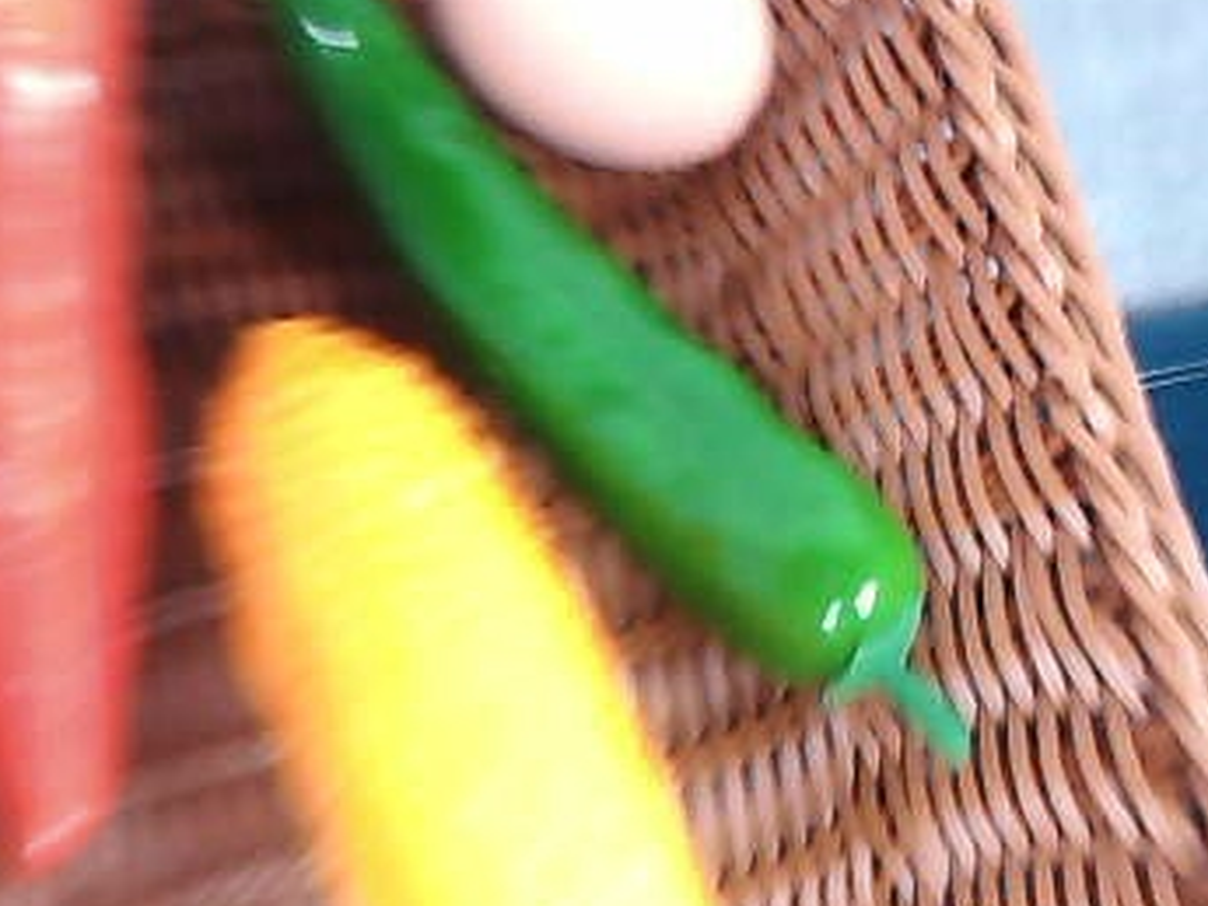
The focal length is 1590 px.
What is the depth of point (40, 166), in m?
0.215
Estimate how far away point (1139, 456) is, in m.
0.223
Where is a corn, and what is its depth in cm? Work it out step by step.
Location: (477, 778)
Edge pixels: (328, 867), (647, 739)
Size in pixels = √((647 − 328)² + (867 − 739)²) = 344 px
Actual size ≈ 4.6 cm
Distance = focal length × actual size ÷ size in pixels = 1590 × 4.6 ÷ 344 = 21.3 cm
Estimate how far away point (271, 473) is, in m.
0.217
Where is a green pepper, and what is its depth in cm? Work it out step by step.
Location: (782, 543)
Edge pixels: (485, 377), (617, 262)
Size in pixels = √((617 − 485)² + (377 − 262)²) = 175 px
Actual size ≈ 2.7 cm
Distance = focal length × actual size ÷ size in pixels = 1590 × 2.7 ÷ 175 = 24.5 cm
